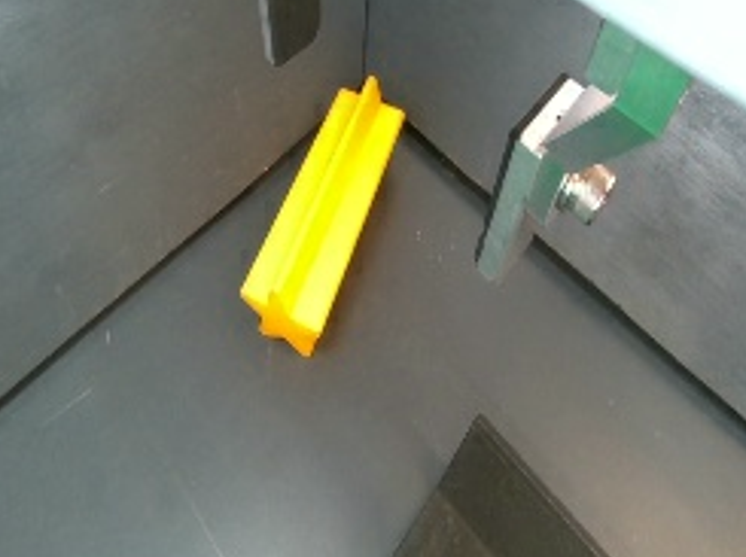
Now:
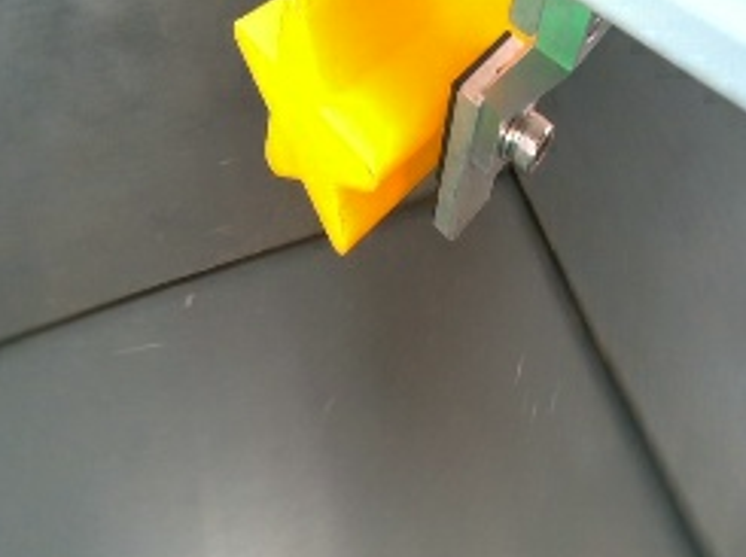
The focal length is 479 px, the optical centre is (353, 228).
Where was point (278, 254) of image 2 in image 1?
[182, 252]
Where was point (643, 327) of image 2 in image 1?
[502, 148]
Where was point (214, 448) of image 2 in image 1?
[174, 447]
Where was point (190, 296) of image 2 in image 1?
[107, 333]
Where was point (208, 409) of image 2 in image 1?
[157, 418]
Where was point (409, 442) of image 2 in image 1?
[348, 341]
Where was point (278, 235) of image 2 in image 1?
[177, 234]
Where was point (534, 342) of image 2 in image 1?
[425, 209]
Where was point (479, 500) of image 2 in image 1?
[419, 352]
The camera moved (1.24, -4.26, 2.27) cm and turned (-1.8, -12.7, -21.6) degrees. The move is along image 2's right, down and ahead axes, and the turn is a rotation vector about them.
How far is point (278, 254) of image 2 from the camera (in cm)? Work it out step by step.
In image 1: (182, 252)
Lens distortion: small
With the camera's turn undone = (182, 252) rotated by (1.8, 12.7, 21.6) degrees = (298, 194)
Disparity in y = 194 − 254 = -60 px
Pixels from centre = 194 − 228 = -34 px
Depth = (focal length × move down − pixels from centre × move ahead) / disparity = (479 × (-4.26) − (-34) × 2.27) / (-60) = (-2040.54 − (-77.18)) / (-60) = -1963.36 / (-60) = 32.7 cm
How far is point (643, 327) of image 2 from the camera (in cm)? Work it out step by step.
In image 1: (502, 148)
Lens distortion: small, but non-square pixels can throw off triangulation
Depth by eye ≈ 29.1 cm
